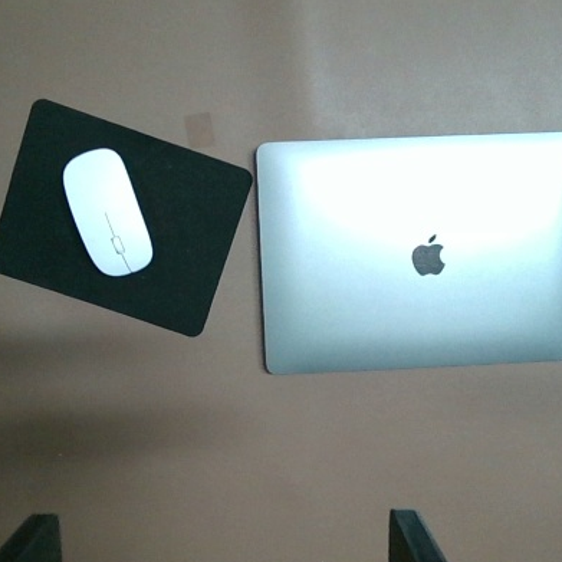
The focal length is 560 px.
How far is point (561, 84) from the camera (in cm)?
49.7
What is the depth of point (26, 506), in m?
0.545
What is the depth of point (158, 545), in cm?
55.4
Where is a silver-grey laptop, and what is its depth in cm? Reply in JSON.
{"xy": [417, 250], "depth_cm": 51.0}
